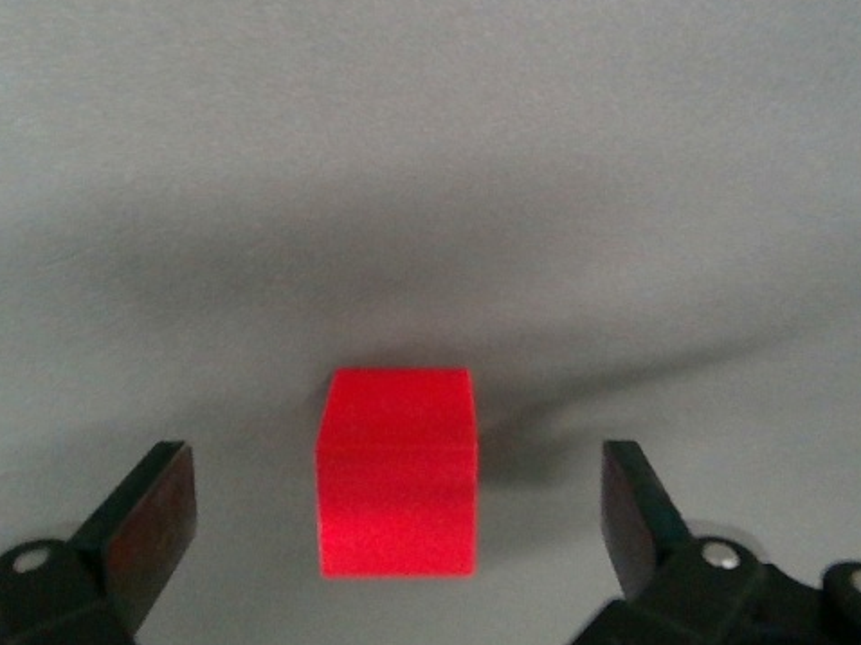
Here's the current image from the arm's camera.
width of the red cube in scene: 33 mm
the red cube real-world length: 47 mm
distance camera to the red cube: 142 mm
